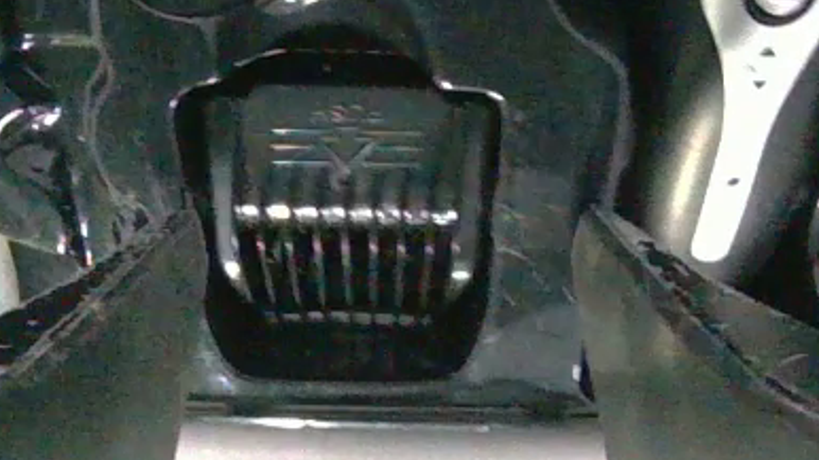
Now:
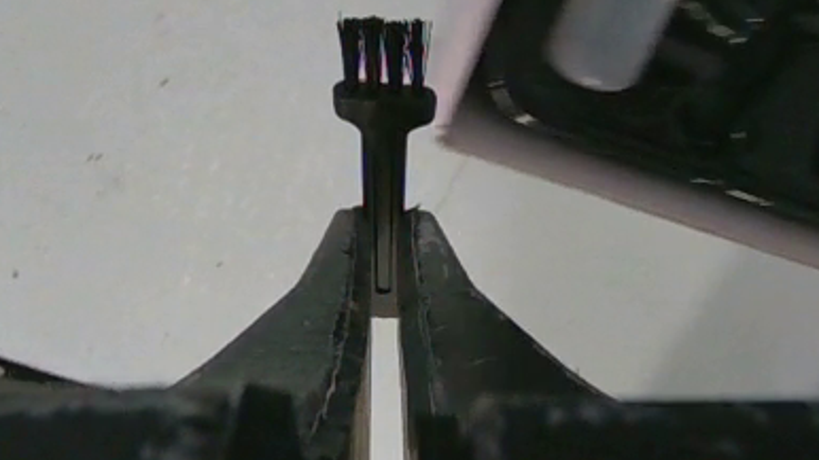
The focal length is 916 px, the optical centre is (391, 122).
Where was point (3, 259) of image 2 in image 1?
out of view
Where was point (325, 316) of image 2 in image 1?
on the gripper
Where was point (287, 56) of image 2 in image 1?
out of view
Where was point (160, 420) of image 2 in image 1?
on the gripper
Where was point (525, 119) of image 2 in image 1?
out of view
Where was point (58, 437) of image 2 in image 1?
on the gripper
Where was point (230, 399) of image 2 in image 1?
on the gripper
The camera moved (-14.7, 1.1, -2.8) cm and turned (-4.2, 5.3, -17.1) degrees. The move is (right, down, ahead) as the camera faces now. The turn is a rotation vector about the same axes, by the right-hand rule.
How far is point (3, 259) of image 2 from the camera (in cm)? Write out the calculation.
Match in image 1: out of view, so can't triangulate
Depth by eye ~ 31.4 cm
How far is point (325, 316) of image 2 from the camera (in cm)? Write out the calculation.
Match in image 1: it moves with the camera, so can't triangulate
Depth by eye ~ 9.6 cm
